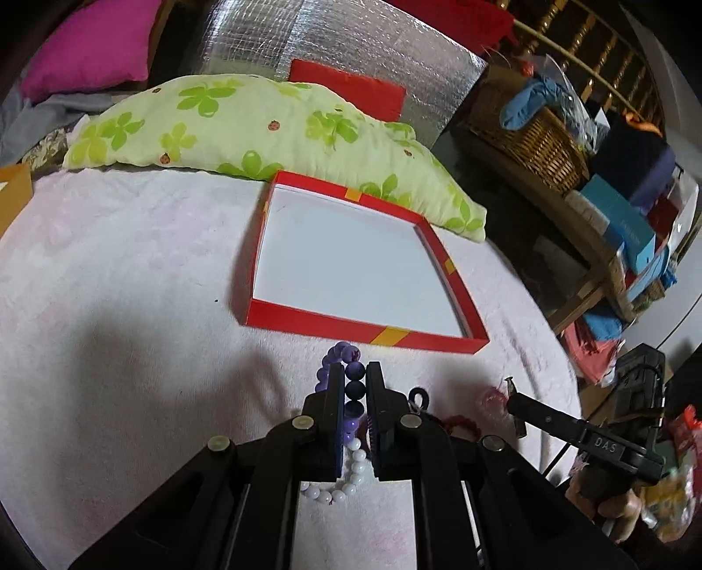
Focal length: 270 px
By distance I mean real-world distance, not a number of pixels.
Determine the distance from point [559, 433] to point [190, 342].
~0.291 m.
What's the range from the camera to point [337, 432]?
~0.071 m.
distance from camera to point [218, 148]?
~0.313 m.
How long would a straight line from point [370, 176] to point [218, 148] be?
~0.253 m.
